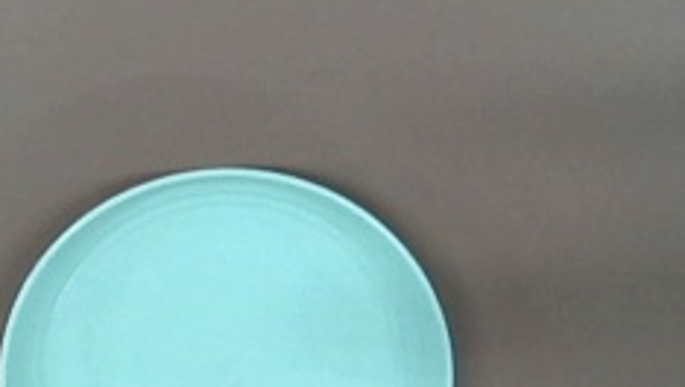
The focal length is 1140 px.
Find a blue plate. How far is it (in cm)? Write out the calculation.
Location: (226, 350)
Edge pixels: (1, 379), (452, 379)
Span in pixels = 452 - 1 = 451 px
Actual span ~ 19.7 cm
Distance from the camera = focal length * actual span / span in pixels = 1140 * 19.7 / 451 = 49.8 cm
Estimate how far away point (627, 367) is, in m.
0.525
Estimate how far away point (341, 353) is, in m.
0.514
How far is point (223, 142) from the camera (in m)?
0.493
